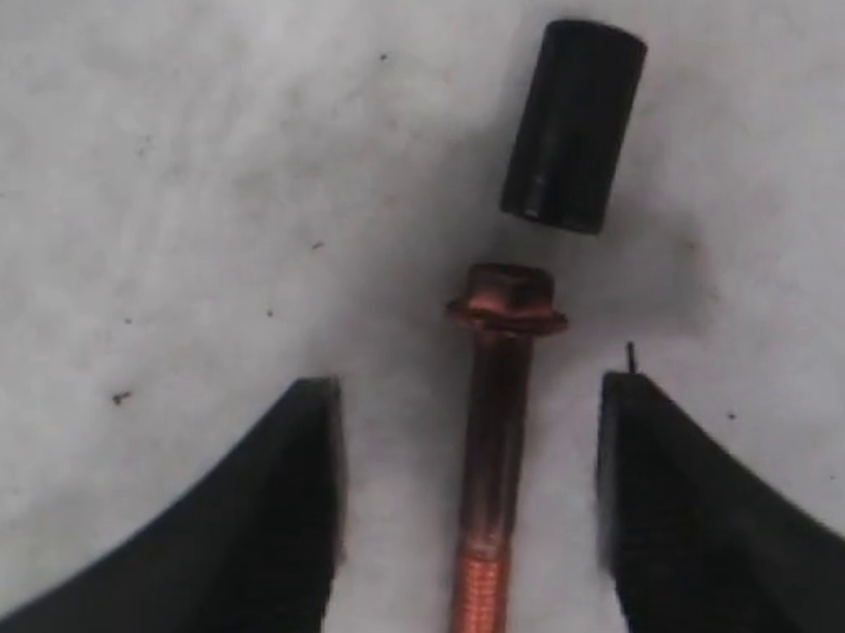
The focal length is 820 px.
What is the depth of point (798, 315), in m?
0.173
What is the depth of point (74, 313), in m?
0.151
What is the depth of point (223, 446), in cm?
15.5
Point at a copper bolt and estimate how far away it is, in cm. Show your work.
Position in the image: (504, 305)
Opposite edges: (507, 265), (507, 593)
Size in pixels = 593 - 265 = 328 px
Physical size ≈ 6.1 cm
Depth = focal length * physical size / size in pixels = 820 * 6.1 / 328 = 15.2 cm
